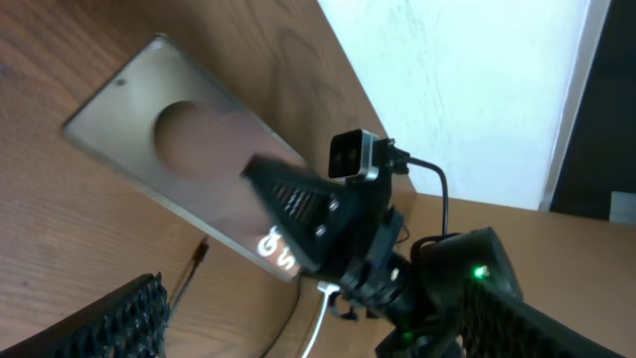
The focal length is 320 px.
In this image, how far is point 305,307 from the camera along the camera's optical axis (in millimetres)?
637

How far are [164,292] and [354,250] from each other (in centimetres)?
13.4

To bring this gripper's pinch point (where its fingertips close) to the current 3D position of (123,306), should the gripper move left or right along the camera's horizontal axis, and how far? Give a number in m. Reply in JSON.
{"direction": "left", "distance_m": 0.045}

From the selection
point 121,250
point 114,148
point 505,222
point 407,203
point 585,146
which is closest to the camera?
point 114,148

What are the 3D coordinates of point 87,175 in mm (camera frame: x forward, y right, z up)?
(292, -212, 4)

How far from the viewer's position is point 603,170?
0.702 metres

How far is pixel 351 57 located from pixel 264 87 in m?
0.238

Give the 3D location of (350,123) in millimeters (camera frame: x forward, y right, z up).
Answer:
(678, 62, 117)

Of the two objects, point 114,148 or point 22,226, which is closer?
point 114,148

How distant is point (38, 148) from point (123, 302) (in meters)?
0.266

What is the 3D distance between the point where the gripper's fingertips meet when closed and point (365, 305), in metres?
0.175

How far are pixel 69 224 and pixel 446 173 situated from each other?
2.842ft

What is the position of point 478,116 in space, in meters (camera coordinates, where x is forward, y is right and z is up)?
(0.655, 0.322, 0.128)

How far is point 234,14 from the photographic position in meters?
0.396

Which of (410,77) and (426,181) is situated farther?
(426,181)

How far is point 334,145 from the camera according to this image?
11.53 inches

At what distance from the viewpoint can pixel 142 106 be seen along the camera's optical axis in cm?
17.1

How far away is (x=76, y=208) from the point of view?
28.7 centimetres

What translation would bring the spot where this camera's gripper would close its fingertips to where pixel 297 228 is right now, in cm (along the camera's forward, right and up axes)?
(11.5, -1.4, 0.2)

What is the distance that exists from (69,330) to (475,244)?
239mm

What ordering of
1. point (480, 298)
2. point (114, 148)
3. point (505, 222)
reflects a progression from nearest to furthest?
point (480, 298) < point (114, 148) < point (505, 222)

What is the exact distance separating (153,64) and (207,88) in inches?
1.22

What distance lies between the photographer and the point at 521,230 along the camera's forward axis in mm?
921

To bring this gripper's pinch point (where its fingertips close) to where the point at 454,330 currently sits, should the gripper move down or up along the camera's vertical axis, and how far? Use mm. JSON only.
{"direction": "down", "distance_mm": 83}

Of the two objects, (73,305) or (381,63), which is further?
(381,63)

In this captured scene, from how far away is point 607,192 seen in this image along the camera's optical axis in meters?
0.769

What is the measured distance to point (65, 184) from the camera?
0.911 ft
